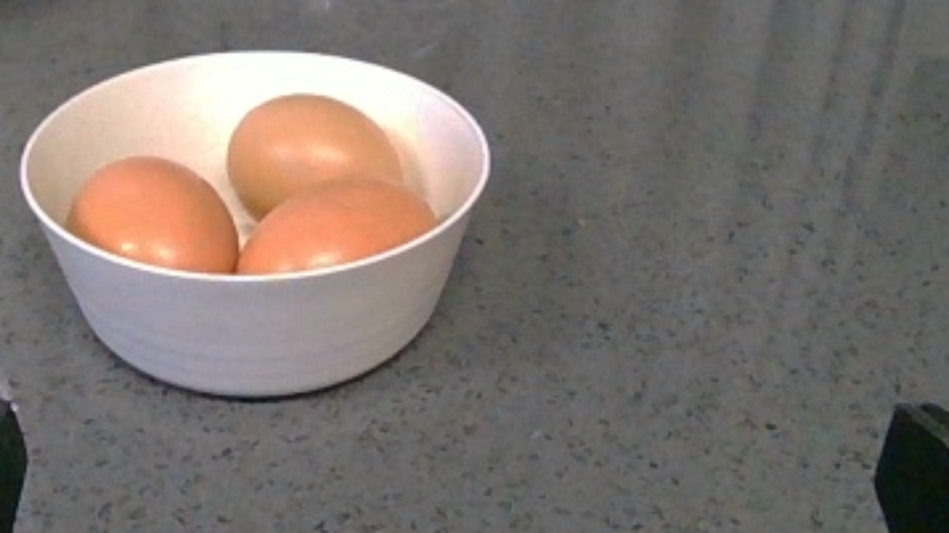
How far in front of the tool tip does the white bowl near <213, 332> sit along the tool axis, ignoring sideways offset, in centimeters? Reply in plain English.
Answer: Moving straight along its axis, the tool tip reaches the level of the white bowl near <213, 332> after 11.0 cm.
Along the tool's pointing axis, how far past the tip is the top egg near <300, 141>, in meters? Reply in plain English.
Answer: Ignoring sideways offset, the top egg near <300, 141> is ahead of the fingertips along the gripper's pointing direction by 0.179 m.
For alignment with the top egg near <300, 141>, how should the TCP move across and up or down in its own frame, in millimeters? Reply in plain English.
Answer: In the tool frame, pointing the fingers straight at the top egg near <300, 141> calls for a shift of 21 mm left and 61 mm down.
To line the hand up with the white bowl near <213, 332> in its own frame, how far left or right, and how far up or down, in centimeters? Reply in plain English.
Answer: In the tool frame, pointing the fingers straight at the white bowl near <213, 332> calls for a shift of 3.8 cm left and 7.3 cm down.
